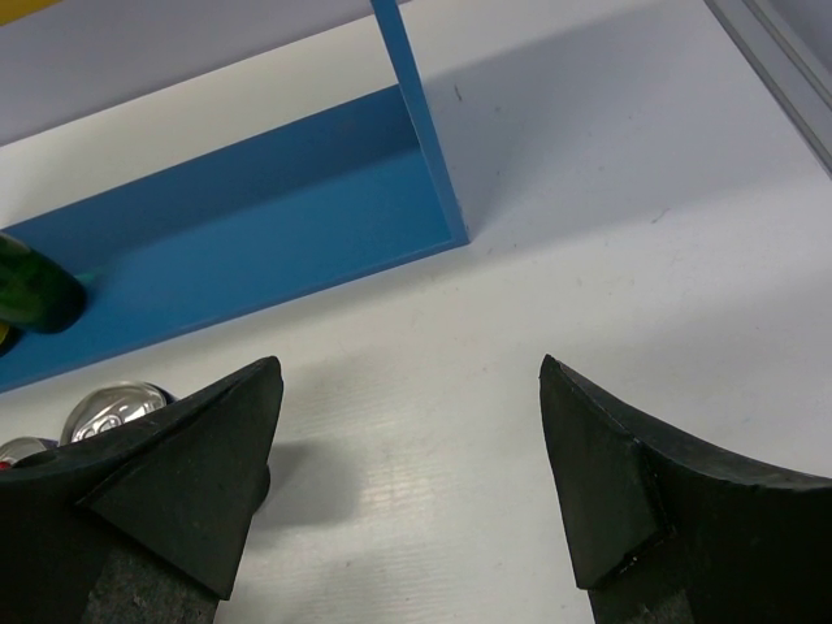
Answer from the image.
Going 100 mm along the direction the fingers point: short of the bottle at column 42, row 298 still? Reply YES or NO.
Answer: YES
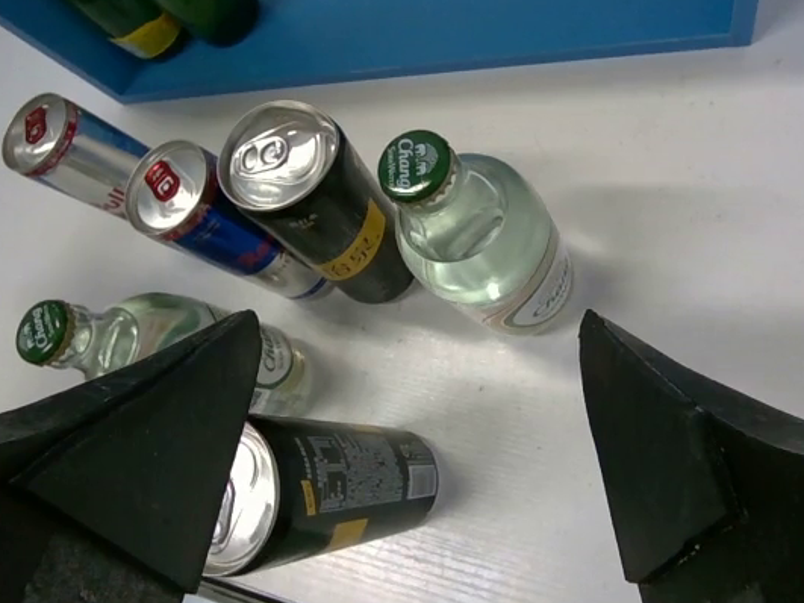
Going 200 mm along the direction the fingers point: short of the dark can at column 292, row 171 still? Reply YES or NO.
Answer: NO
